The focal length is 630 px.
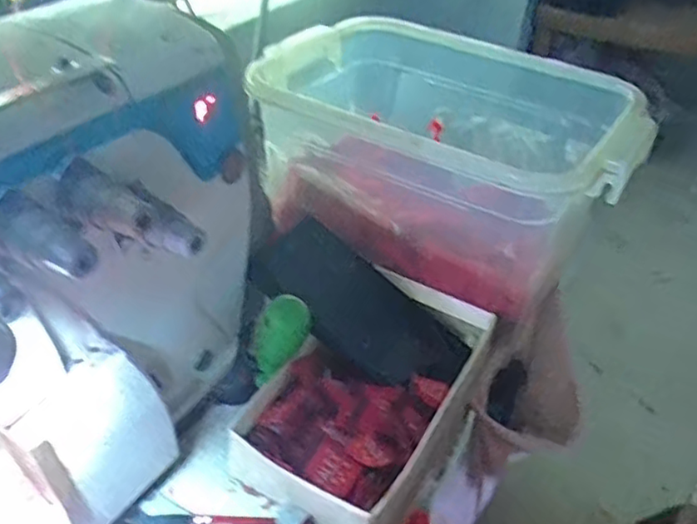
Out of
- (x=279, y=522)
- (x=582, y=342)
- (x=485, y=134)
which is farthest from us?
(x=582, y=342)

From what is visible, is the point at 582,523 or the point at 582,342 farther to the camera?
the point at 582,342

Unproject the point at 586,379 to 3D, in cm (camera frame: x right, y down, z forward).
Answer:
(52.4, 25.9, 139.4)

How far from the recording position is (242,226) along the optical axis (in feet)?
1.32

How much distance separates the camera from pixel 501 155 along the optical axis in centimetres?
57.6

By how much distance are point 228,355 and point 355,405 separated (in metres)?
0.10

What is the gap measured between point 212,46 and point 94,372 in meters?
0.18

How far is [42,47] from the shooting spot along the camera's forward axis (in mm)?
300

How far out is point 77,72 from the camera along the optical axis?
11.17 inches

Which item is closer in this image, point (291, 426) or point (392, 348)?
point (291, 426)

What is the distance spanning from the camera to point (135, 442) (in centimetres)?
34.6

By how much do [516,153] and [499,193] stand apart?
0.20m

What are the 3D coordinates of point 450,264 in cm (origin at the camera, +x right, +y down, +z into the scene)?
(7.3, 0.1, 45.6)

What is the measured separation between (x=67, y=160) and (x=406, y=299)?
0.27 metres

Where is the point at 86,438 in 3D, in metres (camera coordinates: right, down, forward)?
(-0.130, 0.088, 0.313)

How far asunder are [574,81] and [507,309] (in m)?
0.19

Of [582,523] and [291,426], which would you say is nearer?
[291,426]

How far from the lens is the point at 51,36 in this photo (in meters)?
0.31

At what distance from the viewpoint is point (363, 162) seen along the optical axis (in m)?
0.44

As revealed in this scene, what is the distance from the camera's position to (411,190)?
1.413 feet

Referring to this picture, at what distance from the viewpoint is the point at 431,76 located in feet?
1.81

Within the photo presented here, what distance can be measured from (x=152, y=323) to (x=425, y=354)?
22.6cm

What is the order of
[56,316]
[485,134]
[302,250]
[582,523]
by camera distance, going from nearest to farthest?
1. [56,316]
2. [302,250]
3. [485,134]
4. [582,523]
